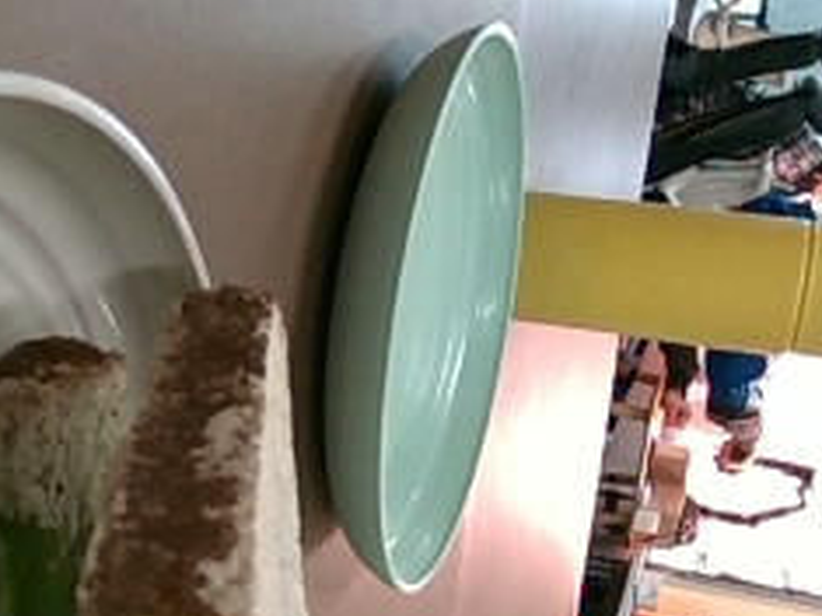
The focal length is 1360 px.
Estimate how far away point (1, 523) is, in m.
0.211
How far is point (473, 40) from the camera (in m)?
0.425
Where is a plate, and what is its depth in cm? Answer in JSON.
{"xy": [456, 278], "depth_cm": 54.9}
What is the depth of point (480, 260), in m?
0.560
